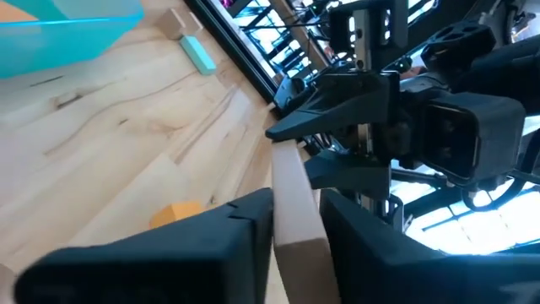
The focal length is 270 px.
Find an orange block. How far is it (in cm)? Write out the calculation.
Pixel: (177, 211)
Opposite edges: (151, 220), (200, 204)
Size in the image = sqrt((200 - 151)^2 + (220 - 204)^2) = 52 px
Physical size ≈ 4.1 cm
Distance = focal length * physical size / size in the image = 270 * 4.1 / 52 = 21.3 cm
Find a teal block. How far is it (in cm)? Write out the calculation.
Pixel: (201, 59)
Opposite edges: (185, 36), (211, 73)
Size in the image = sqrt((211 - 185)^2 + (73 - 36)^2) = 45 px
Physical size ≈ 6.6 cm
Distance = focal length * physical size / size in the image = 270 * 6.6 / 45 = 39.6 cm
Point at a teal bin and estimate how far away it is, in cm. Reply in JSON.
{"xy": [79, 26], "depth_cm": 19.2}
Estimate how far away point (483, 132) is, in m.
0.15
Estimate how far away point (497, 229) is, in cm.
279.4
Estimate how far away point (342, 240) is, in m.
0.08
